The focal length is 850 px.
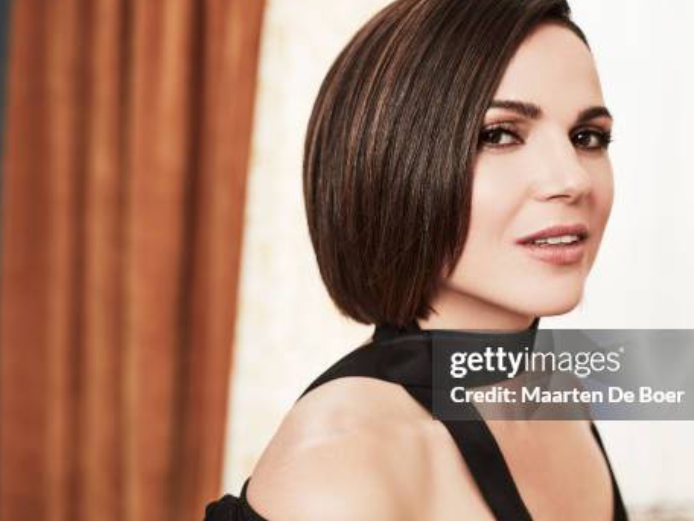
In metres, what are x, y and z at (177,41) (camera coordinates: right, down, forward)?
(-0.35, -0.44, 1.73)

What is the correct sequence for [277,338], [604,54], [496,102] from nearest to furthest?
[496,102] < [604,54] < [277,338]

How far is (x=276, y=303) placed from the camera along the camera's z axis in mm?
1402

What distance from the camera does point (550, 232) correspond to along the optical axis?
762mm

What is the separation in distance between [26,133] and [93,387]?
633 millimetres

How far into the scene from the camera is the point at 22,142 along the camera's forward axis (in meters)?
2.03

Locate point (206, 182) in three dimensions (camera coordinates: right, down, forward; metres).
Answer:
(-0.30, -0.16, 1.78)

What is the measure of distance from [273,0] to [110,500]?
45.7 inches

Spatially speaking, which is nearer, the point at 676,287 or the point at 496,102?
the point at 496,102

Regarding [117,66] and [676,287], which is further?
[117,66]

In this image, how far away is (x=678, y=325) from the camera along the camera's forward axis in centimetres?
103

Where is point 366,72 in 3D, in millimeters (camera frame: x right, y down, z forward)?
(18, -174, 786)

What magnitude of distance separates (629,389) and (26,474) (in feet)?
5.25

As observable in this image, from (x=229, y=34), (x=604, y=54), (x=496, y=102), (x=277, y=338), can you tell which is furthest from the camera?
(x=229, y=34)

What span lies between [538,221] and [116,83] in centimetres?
136

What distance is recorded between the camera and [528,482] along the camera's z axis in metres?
0.86

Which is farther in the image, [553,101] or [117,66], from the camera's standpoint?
[117,66]

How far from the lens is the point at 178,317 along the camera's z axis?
1815 mm

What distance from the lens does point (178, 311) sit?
181cm

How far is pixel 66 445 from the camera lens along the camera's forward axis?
1.97m

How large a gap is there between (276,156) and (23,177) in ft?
2.97

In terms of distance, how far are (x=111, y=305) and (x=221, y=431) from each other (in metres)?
0.43

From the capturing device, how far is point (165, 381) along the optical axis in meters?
1.80
